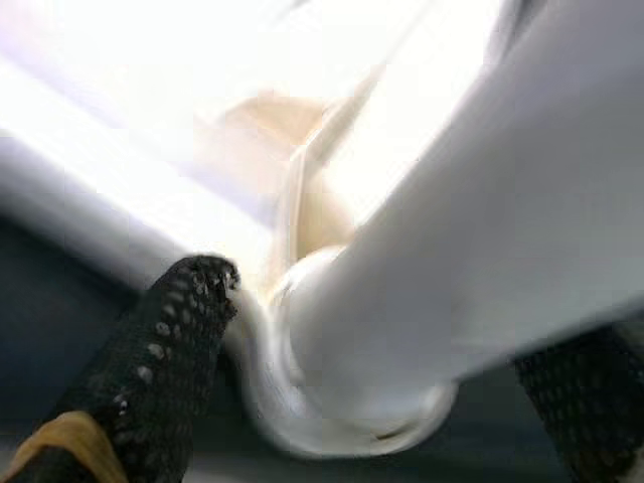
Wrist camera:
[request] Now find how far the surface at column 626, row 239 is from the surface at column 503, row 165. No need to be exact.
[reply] Best guess: 0.02m.
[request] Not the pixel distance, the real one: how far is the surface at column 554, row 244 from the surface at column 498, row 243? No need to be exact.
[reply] Looks like 0.01m.
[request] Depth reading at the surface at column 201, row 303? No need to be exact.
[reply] Roughly 0.08m.
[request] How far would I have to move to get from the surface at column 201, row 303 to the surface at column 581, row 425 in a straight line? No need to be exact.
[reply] Close to 0.07m.
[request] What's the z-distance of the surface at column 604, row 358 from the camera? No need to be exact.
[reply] 0.07m.
